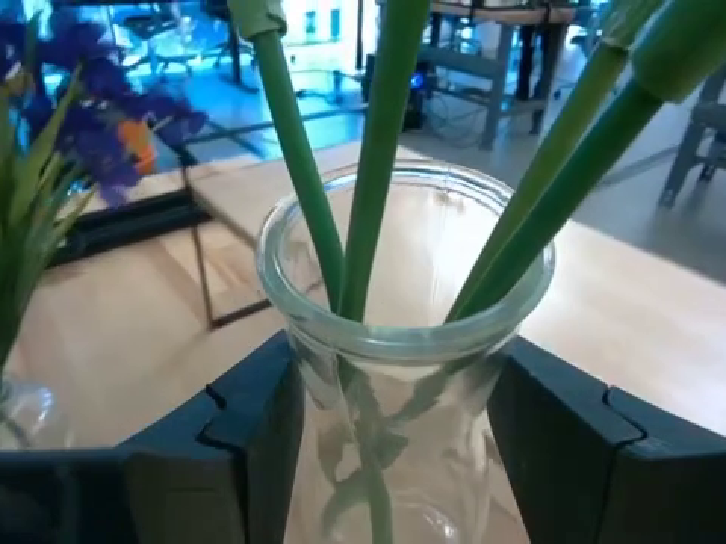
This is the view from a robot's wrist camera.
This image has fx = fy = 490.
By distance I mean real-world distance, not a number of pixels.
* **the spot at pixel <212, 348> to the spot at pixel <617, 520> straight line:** 41.4 centimetres
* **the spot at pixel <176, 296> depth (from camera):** 49.6 centimetres
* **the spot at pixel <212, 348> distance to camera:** 43.7 centimetres
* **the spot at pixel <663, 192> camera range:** 264.5 centimetres
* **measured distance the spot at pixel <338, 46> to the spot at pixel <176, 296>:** 428.7 centimetres
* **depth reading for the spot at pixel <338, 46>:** 428.5 centimetres
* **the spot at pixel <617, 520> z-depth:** 6.0 centimetres
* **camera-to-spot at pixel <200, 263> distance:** 52.1 centimetres
